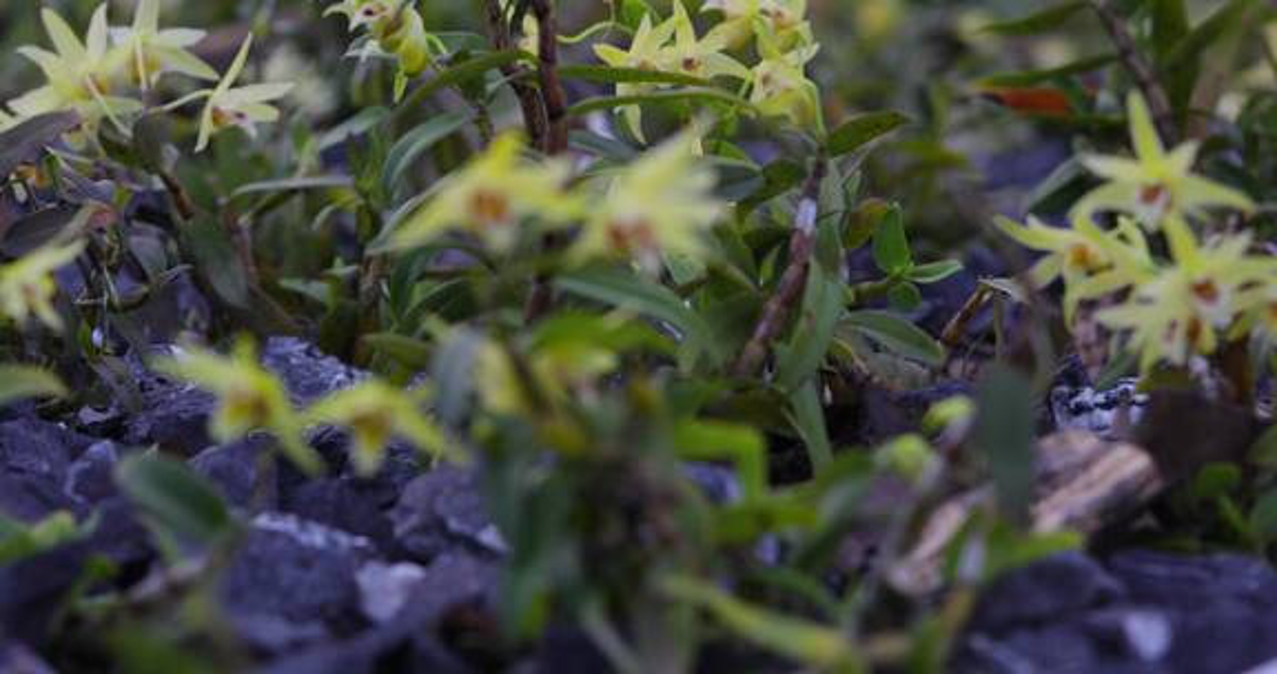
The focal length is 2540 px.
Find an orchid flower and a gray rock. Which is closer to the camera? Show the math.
Orchid flower: at (493, 198), depth: about 46.5 cm
Gray rock: at (293, 584), depth: about 52.3 cm
Depths: 46.5 < 52.3
Closer: orchid flower
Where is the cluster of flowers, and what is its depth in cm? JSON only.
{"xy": [553, 200], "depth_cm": 46.0}
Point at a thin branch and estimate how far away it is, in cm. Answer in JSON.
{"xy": [788, 278], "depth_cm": 59.0}
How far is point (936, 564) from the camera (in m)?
0.51
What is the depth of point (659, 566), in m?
0.47
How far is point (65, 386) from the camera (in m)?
0.64
